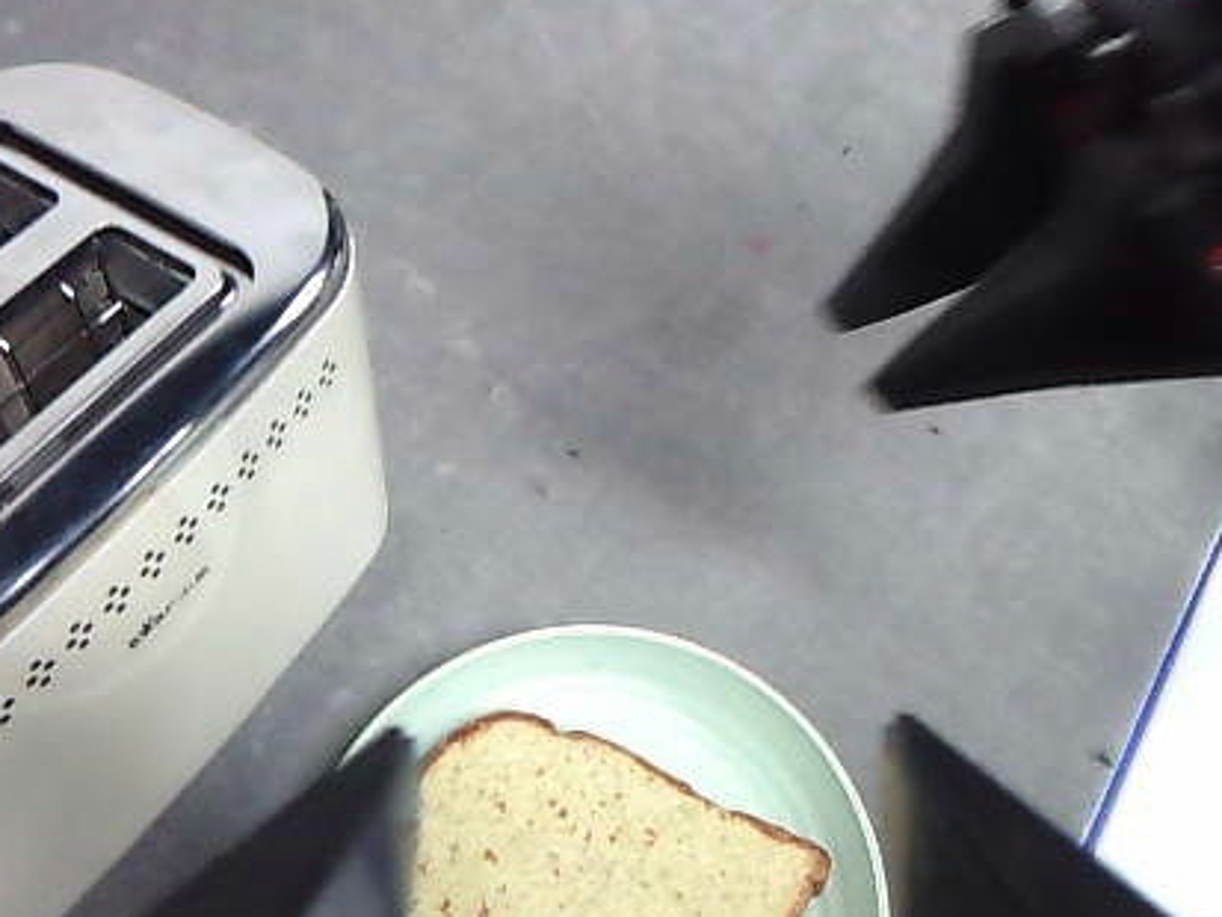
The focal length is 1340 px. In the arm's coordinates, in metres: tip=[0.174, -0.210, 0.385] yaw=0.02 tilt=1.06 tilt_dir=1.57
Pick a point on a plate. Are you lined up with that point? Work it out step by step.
Plate: pixel (667, 699)
Where the gripper would land if lowered straight down: below the picture
Offset right in the picture ≈ 0.016 m
Offset up in the picture ≈ 0.203 m
Picture right, in the arm's axes = (cos(yaw), sin(yaw)) = (cos(0.02), sin(0.02)) = (1.000, 0.020)
Picture up, in the arm's axes = (-sin(yaw), cos(yaw)) = (-0.020, 1.000)
Move = offset right × picture right + offset up × picture up = 0.016 × (1.000, 0.020) + 0.203 × (-0.020, 1.000) = (0.012, 0.203) m
Target = tip + move = (0.174, -0.210) + (0.012, 0.203) = (0.186, -0.007) m
Length of the move = √(0.012² + 0.203²) = 0.203 m
Lined up (within 0.02 m)? 0.203 ≥ 0.02, so no
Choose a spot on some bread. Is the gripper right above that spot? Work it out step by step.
Bread: pixel (602, 915)
Where the gripper would land if lowered straight down: below the picture
Offset right in the picture ≈ -0.008 m
Offset up in the picture ≈ 0.112 m
Picture right, in the arm's axes = (cos(yaw), sin(yaw)) = (cos(0.02), sin(0.02)) = (1.000, 0.020)
Picture up, in the arm's axes = (-sin(yaw), cos(yaw)) = (-0.020, 1.000)
Move = offset right × picture right + offset up × picture up = -0.008 × (1.000, 0.020) + 0.112 × (-0.020, 1.000) = (-0.010, 0.112) m
Target = tip + move = (0.174, -0.210) + (-0.010, 0.112) = (0.164, -0.098) m
Length of the move = √((-0.010)² + 0.112²) = 0.112 m
Lined up (within 0.02 m)? 0.112 ≥ 0.02, so no
